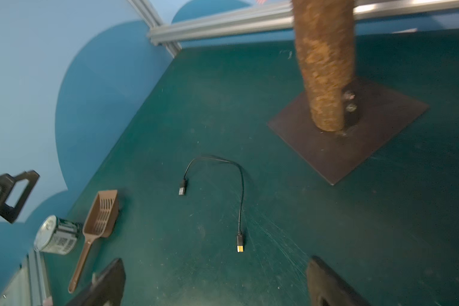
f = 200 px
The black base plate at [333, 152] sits 9.9 in from the gripper's fingertips.
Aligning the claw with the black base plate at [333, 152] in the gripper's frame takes 6.5 in to the right and 1.1 in down.
